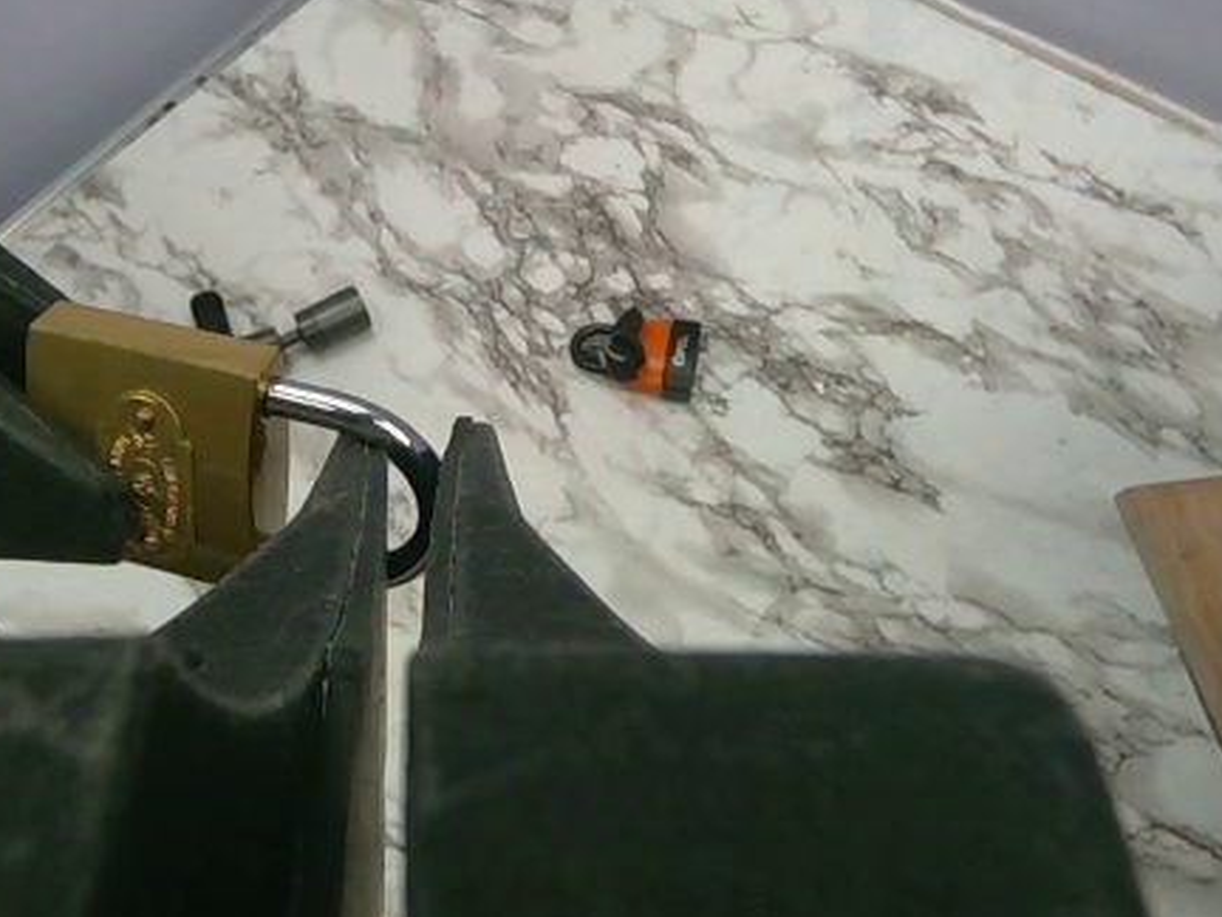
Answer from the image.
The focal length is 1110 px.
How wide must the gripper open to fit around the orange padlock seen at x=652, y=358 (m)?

Probably around 0.043 metres.

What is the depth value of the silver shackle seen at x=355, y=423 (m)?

The silver shackle seen at x=355, y=423 sits about 0.139 metres away.

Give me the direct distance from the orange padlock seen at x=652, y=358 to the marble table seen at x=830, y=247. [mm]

About 148 millimetres, straight-line.

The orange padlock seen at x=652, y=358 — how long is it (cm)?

I'd say 7.3 centimetres.

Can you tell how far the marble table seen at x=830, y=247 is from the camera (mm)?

676 millimetres or so.

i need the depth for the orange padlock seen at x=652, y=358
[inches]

Its depth is about 24.2 inches.

